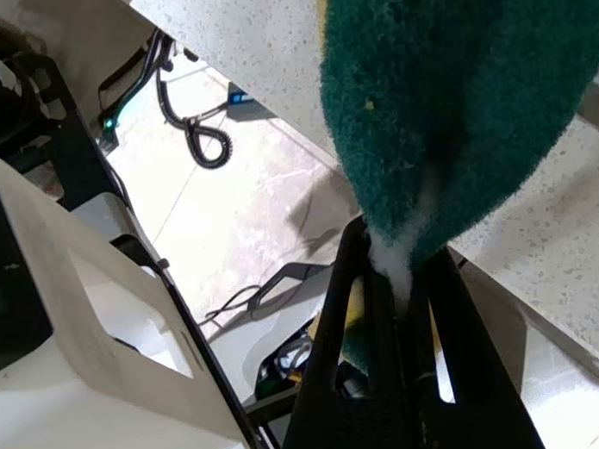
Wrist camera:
- pixel (x=291, y=9) vs pixel (x=388, y=64) closest: pixel (x=388, y=64)
- camera depth of pixel (x=80, y=140): 61 cm
- pixel (x=179, y=354) range from camera: 45 cm
